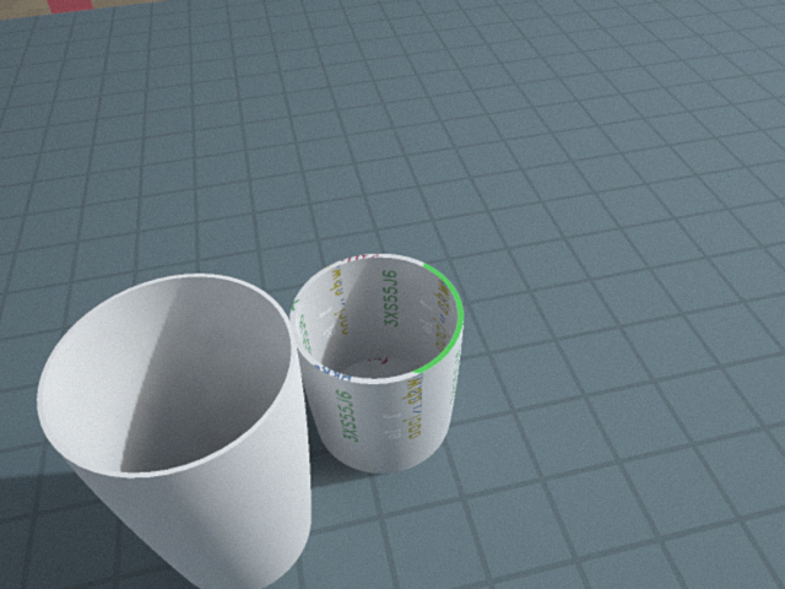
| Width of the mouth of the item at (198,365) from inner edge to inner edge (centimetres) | 7.9 |
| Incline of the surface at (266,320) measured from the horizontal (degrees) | 88 |
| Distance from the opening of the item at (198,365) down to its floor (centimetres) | 11.4 |
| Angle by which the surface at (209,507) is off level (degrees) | 87 |
